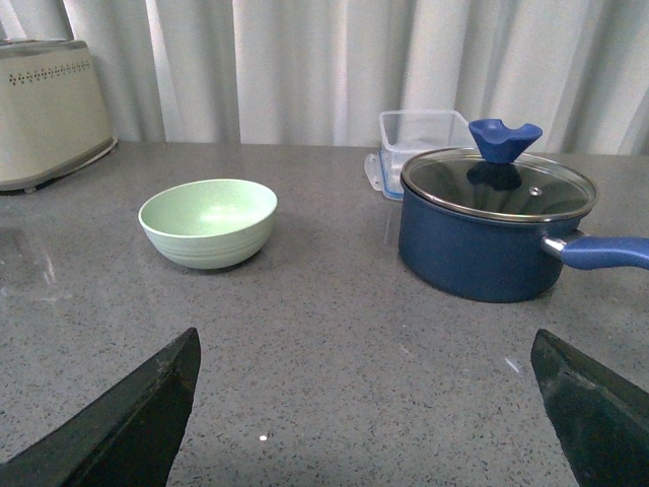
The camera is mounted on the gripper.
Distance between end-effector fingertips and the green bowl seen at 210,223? It's 38.2cm.
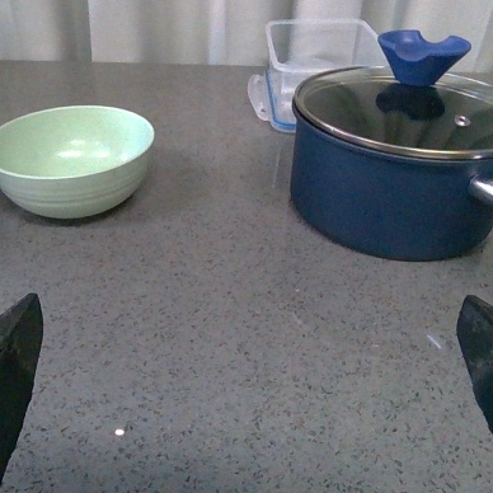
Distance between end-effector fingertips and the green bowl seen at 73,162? It's 38.6cm.
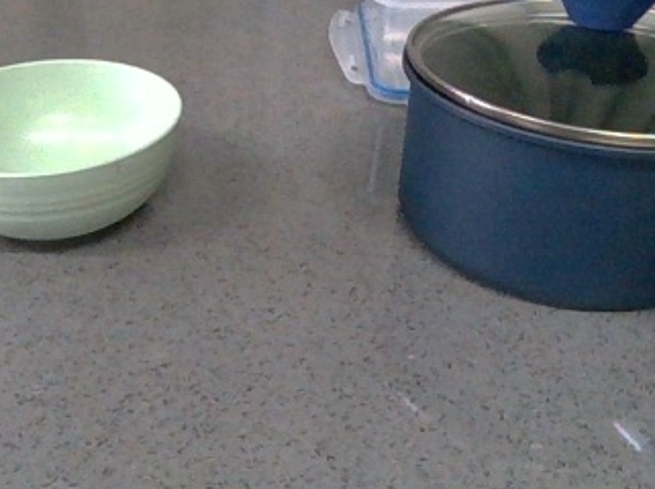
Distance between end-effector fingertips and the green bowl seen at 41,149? It's 38.2cm.
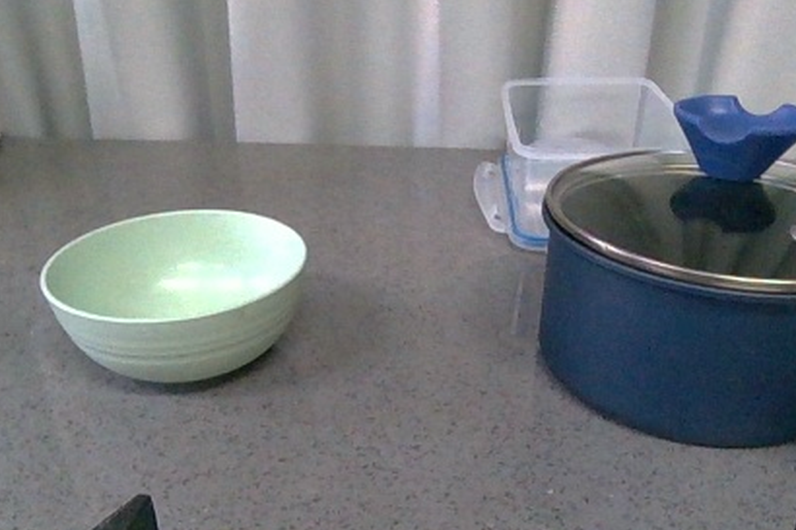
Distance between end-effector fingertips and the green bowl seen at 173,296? It's 38.1cm.
